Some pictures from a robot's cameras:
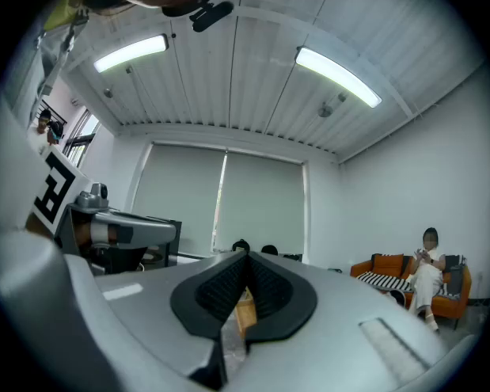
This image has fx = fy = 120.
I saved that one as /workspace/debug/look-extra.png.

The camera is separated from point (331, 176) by 2.47 meters.
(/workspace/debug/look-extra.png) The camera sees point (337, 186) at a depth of 2.44 meters.
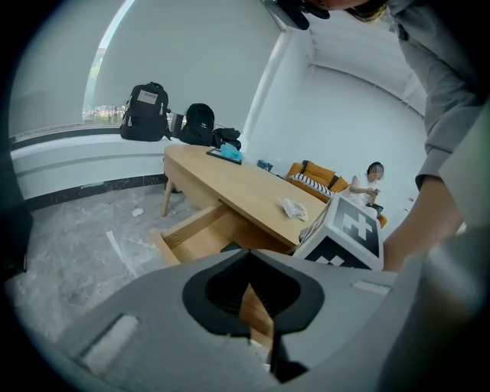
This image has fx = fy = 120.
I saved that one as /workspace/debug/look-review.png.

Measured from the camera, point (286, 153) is 2.38 meters away.
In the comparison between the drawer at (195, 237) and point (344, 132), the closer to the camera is the drawer at (195, 237).
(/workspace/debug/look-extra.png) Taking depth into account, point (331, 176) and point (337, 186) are 0.28 meters apart.
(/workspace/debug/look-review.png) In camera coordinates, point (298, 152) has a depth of 2.23 meters.
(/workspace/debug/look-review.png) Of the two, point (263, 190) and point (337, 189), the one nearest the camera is point (263, 190).
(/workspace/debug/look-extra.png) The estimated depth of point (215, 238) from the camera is 2.09 meters.
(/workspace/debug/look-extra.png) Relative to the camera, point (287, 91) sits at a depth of 1.35 meters.
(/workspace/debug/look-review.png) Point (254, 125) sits 1.54 meters from the camera.
